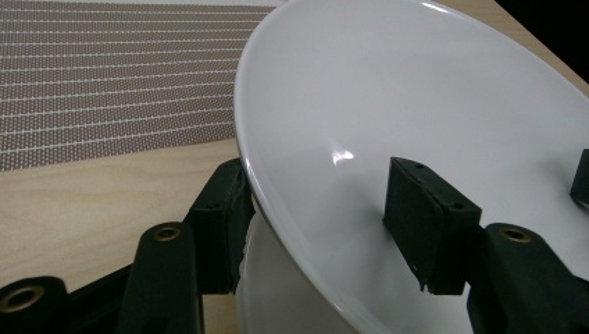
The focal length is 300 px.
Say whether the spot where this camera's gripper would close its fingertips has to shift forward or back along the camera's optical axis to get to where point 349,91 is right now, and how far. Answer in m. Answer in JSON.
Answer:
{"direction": "forward", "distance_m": 0.026}

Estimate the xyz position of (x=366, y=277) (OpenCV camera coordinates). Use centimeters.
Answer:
(2.1, 3.3, 9.0)

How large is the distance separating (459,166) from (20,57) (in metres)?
0.274

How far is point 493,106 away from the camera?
168 millimetres

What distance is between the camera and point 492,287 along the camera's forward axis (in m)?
0.063

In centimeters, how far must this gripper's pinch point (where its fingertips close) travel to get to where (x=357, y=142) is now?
2.6

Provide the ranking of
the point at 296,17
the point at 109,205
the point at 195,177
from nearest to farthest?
1. the point at 296,17
2. the point at 109,205
3. the point at 195,177

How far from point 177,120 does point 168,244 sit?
0.499 feet

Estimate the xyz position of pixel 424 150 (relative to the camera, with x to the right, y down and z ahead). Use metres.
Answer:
(0.061, -0.008, 0.141)

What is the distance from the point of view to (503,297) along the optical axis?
0.057 meters

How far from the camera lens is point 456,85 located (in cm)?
16.8

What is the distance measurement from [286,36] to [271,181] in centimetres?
7.1

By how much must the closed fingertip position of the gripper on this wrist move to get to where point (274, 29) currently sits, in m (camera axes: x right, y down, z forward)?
(-0.018, -0.066, 0.014)

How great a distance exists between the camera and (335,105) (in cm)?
13.1

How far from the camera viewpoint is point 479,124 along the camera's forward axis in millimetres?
163

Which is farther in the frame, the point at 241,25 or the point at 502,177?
the point at 241,25

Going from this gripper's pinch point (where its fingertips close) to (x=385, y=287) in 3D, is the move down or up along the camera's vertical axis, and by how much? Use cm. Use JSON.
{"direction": "down", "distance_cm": 2.8}

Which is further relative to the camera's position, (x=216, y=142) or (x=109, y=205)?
(x=216, y=142)

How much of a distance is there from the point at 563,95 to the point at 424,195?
0.157 meters

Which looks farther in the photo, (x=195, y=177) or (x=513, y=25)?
(x=513, y=25)

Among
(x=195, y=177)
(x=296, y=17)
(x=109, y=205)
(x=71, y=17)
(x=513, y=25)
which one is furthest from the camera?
(x=513, y=25)

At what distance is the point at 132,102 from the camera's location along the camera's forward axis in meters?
0.199

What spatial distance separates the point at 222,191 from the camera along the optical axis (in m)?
0.079

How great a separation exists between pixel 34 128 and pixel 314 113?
0.549 ft

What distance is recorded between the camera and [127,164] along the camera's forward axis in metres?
0.176

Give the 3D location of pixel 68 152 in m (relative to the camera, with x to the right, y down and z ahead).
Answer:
(-0.129, -0.009, 0.171)

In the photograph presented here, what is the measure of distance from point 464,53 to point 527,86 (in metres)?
0.041
